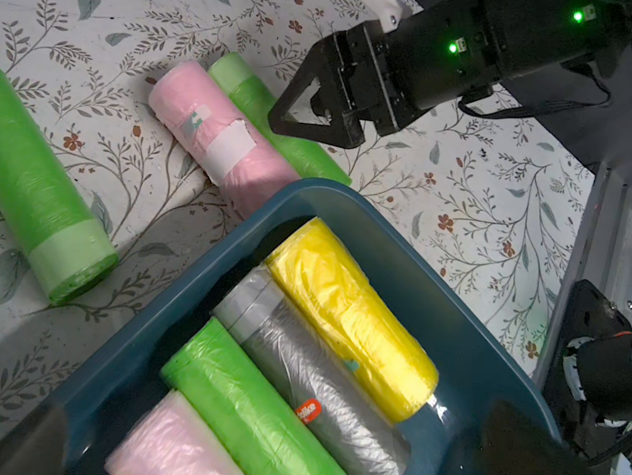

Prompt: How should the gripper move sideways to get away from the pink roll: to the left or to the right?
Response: right

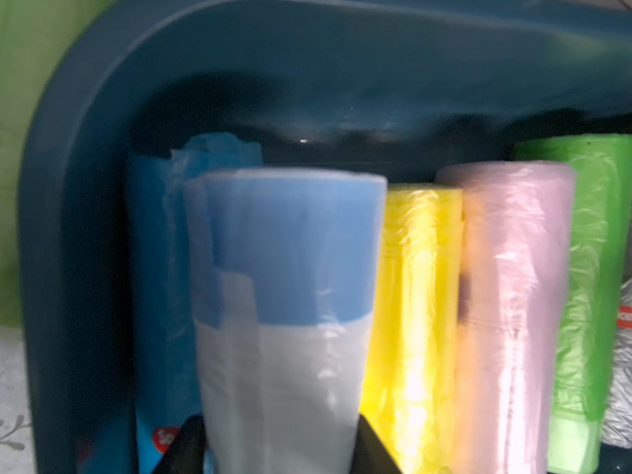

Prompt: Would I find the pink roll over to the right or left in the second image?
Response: right

